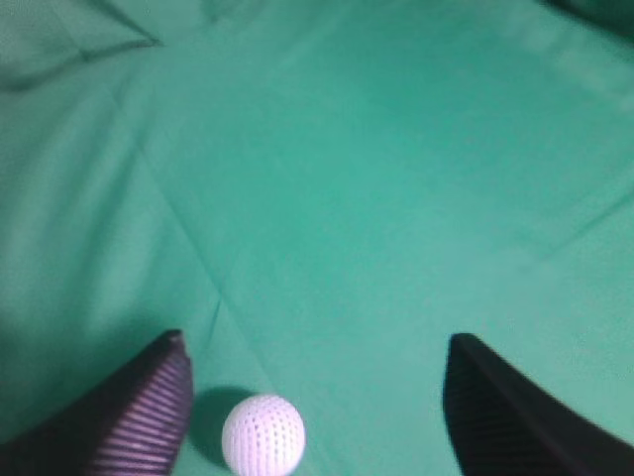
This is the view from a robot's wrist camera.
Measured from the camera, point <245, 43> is 447 millimetres away.
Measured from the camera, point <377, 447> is 245 millimetres away.
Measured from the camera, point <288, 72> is 417 millimetres away.
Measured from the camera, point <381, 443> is 246 millimetres away.
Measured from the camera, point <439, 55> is 409 millimetres away.
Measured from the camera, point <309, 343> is 277 millimetres away.
